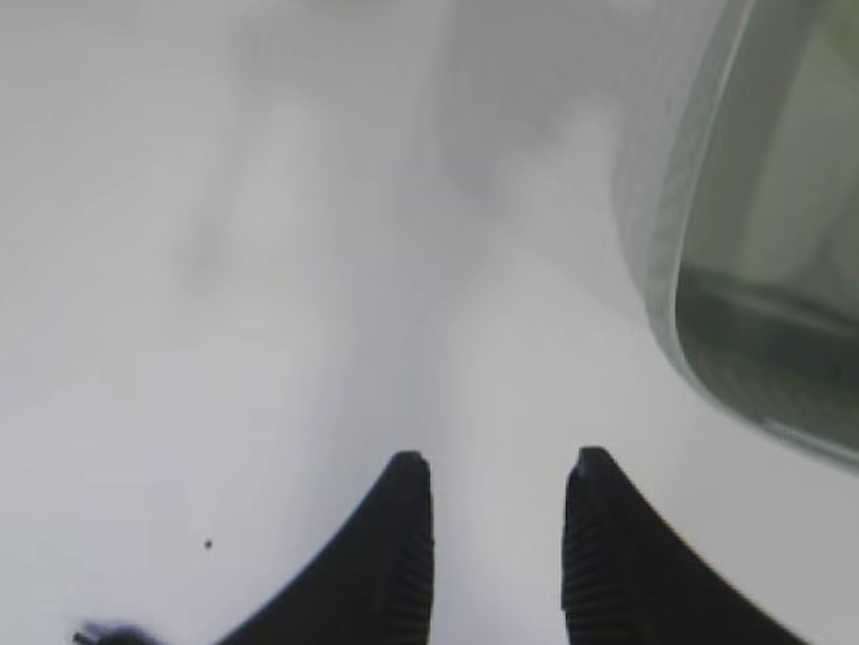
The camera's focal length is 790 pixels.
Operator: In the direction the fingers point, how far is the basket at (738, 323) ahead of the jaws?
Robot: To be level with the basket at (738, 323), the gripper must still advance 17.3 cm.
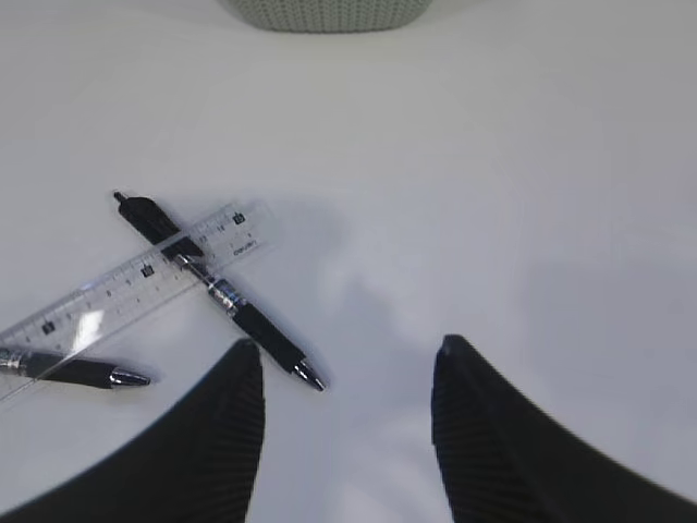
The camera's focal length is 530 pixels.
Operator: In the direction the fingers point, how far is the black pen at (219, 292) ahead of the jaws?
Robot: To be level with the black pen at (219, 292), the gripper must still advance 12.4 cm.
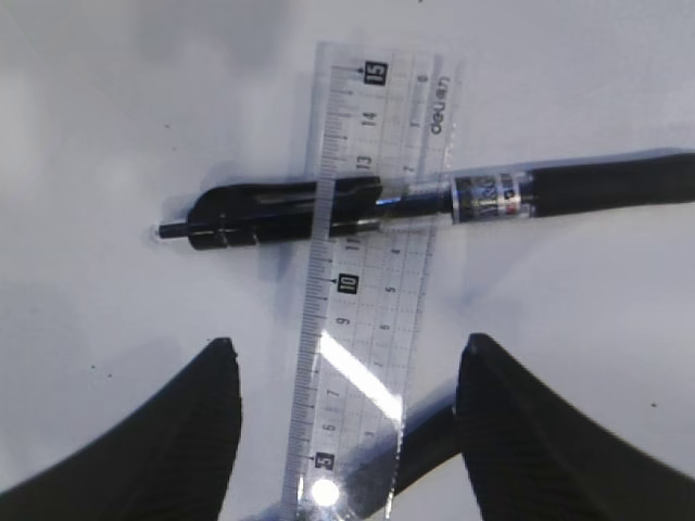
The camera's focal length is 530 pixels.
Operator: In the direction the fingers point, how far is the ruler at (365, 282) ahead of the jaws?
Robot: To be level with the ruler at (365, 282), the gripper must still advance 1.5 cm.
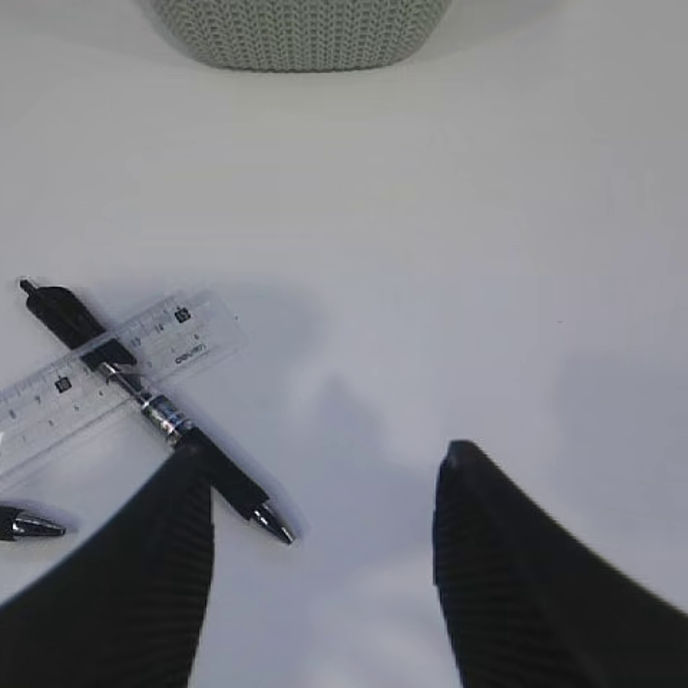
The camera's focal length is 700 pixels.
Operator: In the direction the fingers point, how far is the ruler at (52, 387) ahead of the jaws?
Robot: To be level with the ruler at (52, 387), the gripper must still advance 13.0 cm.
